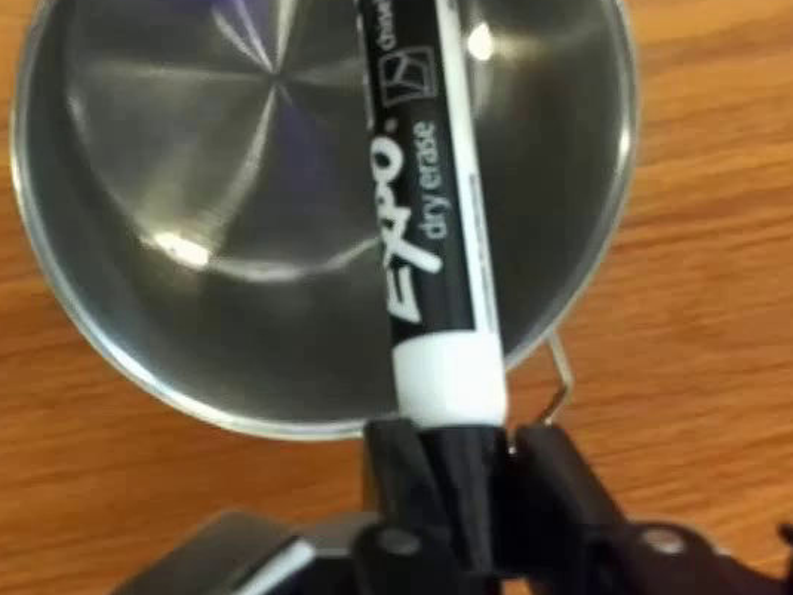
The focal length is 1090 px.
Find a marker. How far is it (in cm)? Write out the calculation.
Pixel: (427, 186)
Edges: (381, 241), (484, 229)
Span in the image = sqrt((484 - 381)**2 + (241 - 229)**2) = 104 px
True span ~ 1.6 cm
Depth = focal length * true span / span in the image = 1090 * 1.6 / 104 = 16.8 cm
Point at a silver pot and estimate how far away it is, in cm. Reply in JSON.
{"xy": [190, 85], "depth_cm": 22.3}
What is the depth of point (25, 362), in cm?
26.4
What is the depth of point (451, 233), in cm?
17.1
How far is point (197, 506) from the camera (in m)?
0.29
